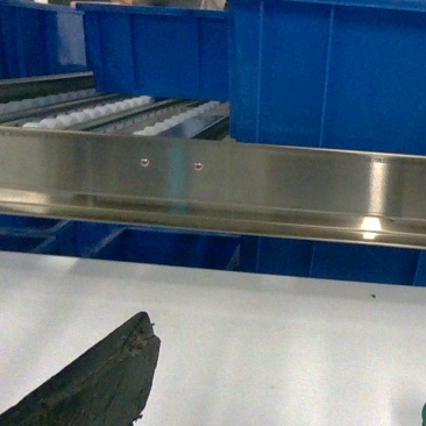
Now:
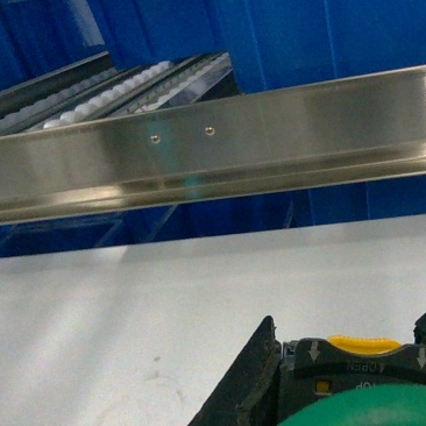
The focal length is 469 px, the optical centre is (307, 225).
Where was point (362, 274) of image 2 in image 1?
[306, 323]
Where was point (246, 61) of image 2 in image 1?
[245, 114]
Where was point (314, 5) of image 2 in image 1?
[316, 84]
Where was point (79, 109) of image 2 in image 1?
[60, 119]
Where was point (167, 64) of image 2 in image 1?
[148, 99]
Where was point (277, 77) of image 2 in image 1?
[269, 134]
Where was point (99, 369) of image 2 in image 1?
[30, 371]
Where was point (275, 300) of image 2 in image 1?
[221, 334]
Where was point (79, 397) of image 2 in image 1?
[4, 396]
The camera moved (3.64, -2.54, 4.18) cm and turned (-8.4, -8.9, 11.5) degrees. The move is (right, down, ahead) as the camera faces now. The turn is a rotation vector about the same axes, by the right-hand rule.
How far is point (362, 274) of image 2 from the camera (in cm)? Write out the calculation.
Same point in image 1: (306, 323)
Lens distortion: small
Corrected for the turn = (306, 323) rotated by (8.4, 8.9, -11.5) degrees = (391, 245)
Disparity in x = 391 - 362 = 29 px
Pixels from centre = 391 - 307 = 84 px
Depth = (focal length × move right - pixels from centre × move ahead) / disparity = (469 × 3.64 - 84 × 4.18) / 29 = (1707.16 - 351.12) / 29 = 1356.04 / 29 = 46.8 cm
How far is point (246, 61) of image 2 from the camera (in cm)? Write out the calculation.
Same point in image 1: (245, 114)
Lens distortion: small
Corrected for the turn = (245, 114) rotated by (8.4, 8.9, -11.5) degrees = (288, 48)
Disparity in x = 288 - 246 = 42 px
Pixels from centre = 288 - 307 = -19 px
Depth = (focal length × move right - pixels from centre × move ahead) / disparity = (469 × 3.64 - (-19) × 4.18) / 42 = (1707.16 - (-79.42)) / 42 = 1786.58 / 42 = 42.5 cm
